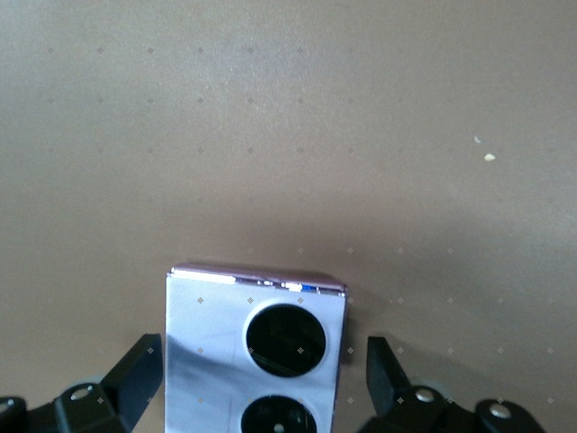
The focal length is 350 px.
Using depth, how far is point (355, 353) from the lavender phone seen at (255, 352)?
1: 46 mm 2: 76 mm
1
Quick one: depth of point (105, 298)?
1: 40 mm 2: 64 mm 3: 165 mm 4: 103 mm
3
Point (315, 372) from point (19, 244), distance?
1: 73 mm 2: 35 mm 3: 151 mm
3
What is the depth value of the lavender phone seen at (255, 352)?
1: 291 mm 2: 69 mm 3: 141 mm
3
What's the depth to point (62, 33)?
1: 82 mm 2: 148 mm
2
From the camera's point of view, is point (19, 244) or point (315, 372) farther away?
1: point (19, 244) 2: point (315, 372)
1
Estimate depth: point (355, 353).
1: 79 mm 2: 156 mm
2
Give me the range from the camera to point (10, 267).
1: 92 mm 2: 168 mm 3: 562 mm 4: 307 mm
2
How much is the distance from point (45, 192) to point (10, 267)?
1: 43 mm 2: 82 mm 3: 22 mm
1
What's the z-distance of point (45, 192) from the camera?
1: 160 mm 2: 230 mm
1
